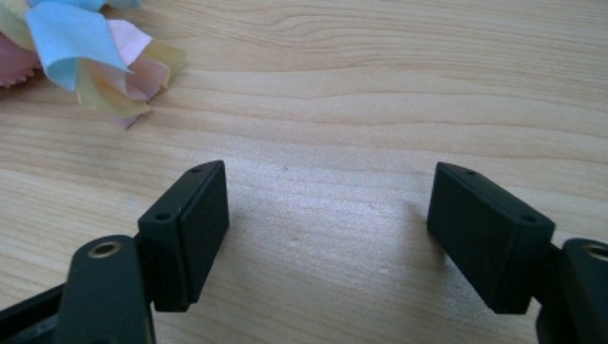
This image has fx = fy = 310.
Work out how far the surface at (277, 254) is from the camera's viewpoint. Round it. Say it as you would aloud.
ten centimetres

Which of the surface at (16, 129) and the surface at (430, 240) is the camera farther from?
the surface at (16, 129)

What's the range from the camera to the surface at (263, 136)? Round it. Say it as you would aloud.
twelve centimetres

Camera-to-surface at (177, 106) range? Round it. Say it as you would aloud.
thirteen centimetres

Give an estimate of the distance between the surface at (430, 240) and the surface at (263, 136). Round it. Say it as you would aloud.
seven centimetres

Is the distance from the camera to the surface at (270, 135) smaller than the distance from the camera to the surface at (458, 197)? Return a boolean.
false

